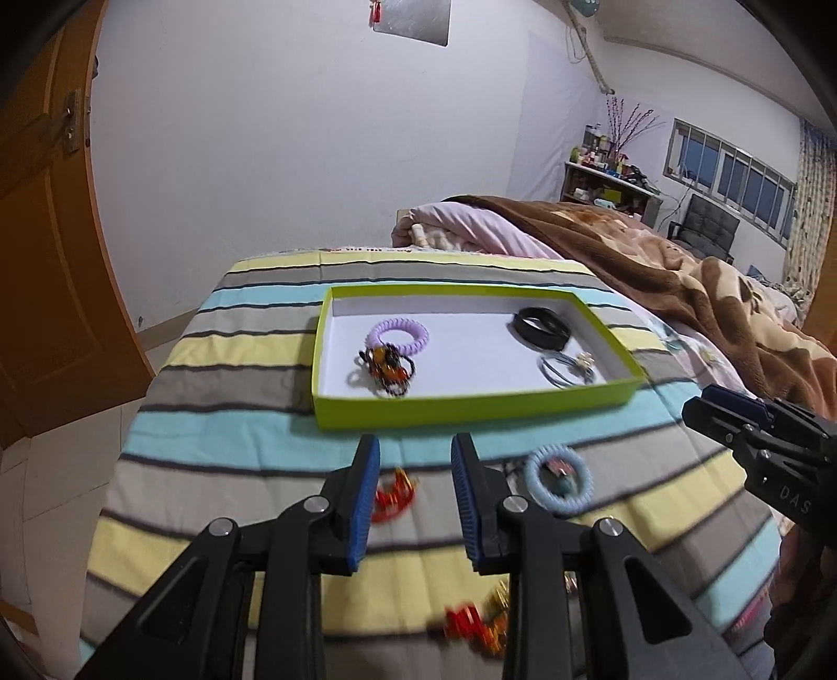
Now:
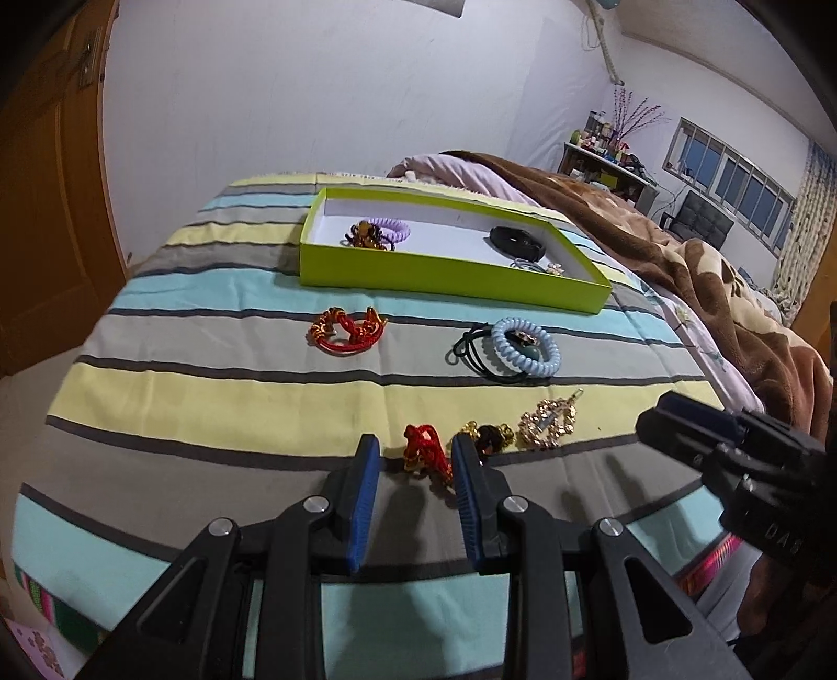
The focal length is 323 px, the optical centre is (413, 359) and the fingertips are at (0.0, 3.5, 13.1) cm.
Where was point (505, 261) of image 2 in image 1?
[532, 366]
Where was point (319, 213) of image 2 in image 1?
[327, 323]
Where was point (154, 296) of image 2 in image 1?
[166, 442]
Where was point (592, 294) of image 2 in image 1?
[625, 389]
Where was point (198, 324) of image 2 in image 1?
[219, 486]
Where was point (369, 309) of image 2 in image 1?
[397, 472]
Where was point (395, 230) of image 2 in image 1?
[412, 336]
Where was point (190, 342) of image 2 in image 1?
[215, 509]
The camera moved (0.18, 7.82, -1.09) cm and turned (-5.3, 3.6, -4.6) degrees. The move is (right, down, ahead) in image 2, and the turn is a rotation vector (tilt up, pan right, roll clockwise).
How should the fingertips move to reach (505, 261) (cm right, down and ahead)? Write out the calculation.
In image 1: (532, 366)
Lens distortion: too large to triangulate
Depth ~ 30.6 cm
Right of the camera ~ 9.3 cm
Down from the camera ~ -9.9 cm
Offset = (right, down, depth) - fingertips = (9.3, -9.9, 30.6) - (0.0, 3.5, 13.1) = (9.3, -13.4, 17.5) cm
Between the fingers? no
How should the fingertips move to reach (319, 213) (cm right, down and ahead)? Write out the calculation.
In image 1: (327, 323)
Lens distortion: too large to triangulate
Depth ~ 28.2 cm
Right of the camera ~ -9.1 cm
Down from the camera ~ -14.3 cm
Offset = (right, down, depth) - fingertips = (-9.1, -14.3, 28.2) - (0.0, 3.5, 13.1) = (-9.1, -17.8, 15.1) cm
Between the fingers? no
